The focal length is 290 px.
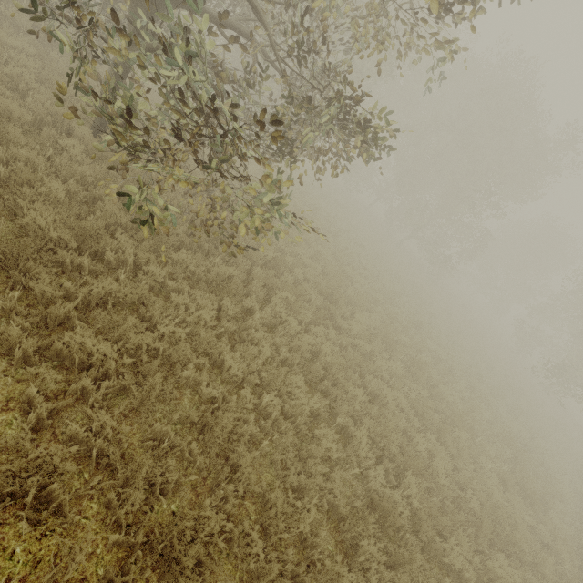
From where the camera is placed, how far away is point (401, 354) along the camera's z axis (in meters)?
10.7

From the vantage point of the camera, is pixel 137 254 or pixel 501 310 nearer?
pixel 137 254

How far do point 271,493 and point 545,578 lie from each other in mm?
7204

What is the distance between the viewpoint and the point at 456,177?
2356cm

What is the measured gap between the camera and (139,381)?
4121mm

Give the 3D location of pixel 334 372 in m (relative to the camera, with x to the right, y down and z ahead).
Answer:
(1.05, 1.95, 7.04)

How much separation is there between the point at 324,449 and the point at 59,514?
12.0 ft

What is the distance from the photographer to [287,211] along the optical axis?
531cm

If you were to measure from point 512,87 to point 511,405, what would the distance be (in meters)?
22.6

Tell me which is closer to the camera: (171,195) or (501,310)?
(171,195)

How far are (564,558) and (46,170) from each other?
49.0 feet

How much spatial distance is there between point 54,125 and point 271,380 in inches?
322

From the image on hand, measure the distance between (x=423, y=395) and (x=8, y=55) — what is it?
49.1ft

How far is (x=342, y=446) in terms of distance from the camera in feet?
19.6

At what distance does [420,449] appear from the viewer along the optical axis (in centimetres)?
671

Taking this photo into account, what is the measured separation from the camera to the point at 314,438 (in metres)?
5.36

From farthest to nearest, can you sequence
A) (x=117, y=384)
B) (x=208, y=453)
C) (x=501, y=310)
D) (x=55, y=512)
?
(x=501, y=310), (x=208, y=453), (x=117, y=384), (x=55, y=512)

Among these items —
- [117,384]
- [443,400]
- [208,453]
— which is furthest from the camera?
[443,400]

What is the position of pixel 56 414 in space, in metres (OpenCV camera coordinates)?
(-2.79, 1.45, 3.45)

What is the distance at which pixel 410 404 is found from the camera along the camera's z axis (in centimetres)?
828

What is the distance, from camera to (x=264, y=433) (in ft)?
16.1

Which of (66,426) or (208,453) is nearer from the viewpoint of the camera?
(66,426)

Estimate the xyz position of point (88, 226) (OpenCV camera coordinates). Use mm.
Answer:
(-3379, -1086, 4859)
